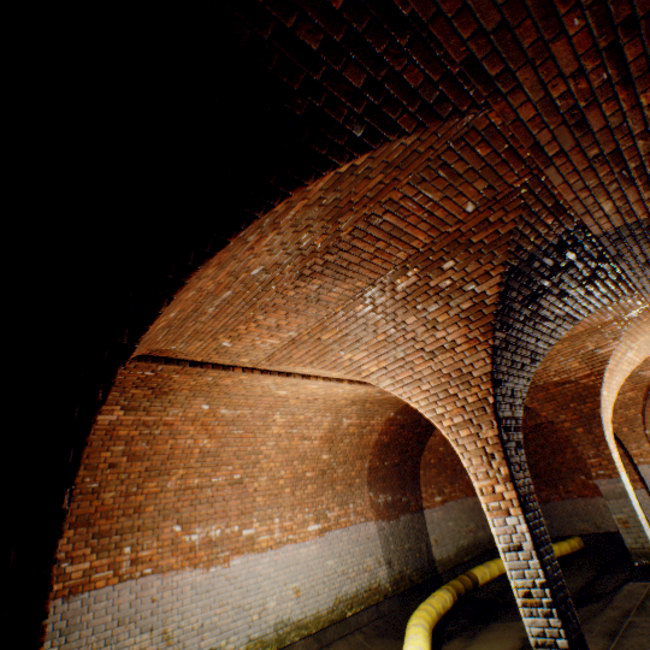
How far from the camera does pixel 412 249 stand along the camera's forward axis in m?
3.76

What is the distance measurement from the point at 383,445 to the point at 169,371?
6.75m

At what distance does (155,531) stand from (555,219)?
7016 mm

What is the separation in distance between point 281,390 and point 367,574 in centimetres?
532

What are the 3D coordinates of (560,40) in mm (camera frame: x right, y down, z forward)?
(1249, -1503, 2123)

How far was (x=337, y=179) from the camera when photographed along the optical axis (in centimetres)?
254

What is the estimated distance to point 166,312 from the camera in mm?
2517

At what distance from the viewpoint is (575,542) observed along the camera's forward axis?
11.7 meters

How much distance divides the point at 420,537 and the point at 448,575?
1271 mm

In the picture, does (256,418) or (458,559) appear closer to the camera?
(256,418)

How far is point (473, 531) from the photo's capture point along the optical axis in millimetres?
11887

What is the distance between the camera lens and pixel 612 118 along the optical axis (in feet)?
8.70

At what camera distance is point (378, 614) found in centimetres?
808

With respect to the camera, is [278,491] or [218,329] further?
[278,491]

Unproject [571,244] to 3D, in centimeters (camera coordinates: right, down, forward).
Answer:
(263, -84, 414)

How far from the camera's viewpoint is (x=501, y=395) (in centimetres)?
469

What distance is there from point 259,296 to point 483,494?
3620 mm

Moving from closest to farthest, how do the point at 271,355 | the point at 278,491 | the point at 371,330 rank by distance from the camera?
the point at 371,330
the point at 271,355
the point at 278,491

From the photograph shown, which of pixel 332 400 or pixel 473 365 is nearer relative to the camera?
pixel 473 365

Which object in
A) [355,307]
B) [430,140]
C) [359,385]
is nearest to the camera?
[430,140]

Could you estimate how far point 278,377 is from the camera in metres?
5.88

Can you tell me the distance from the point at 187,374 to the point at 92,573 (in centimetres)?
328

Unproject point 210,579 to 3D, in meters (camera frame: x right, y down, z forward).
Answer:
(-1.96, 4.35, 6.35)
